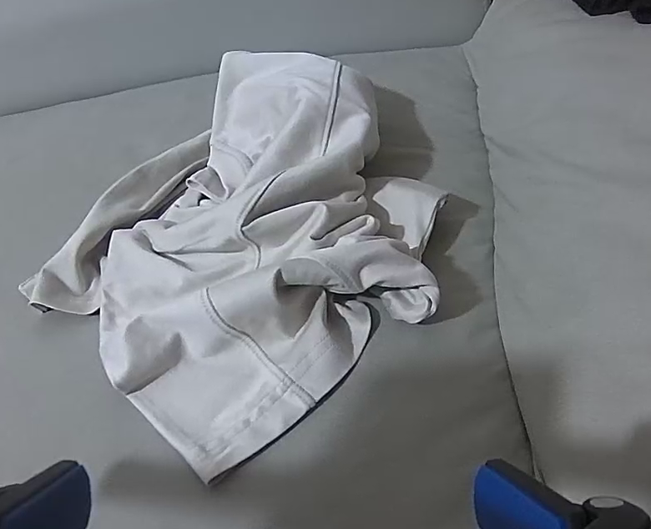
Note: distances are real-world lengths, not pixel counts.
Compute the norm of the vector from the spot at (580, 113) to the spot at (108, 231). Around 0.372 meters.
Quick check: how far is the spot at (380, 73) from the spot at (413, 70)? Around 0.034 meters.
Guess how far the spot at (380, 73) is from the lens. Around 0.596 meters.
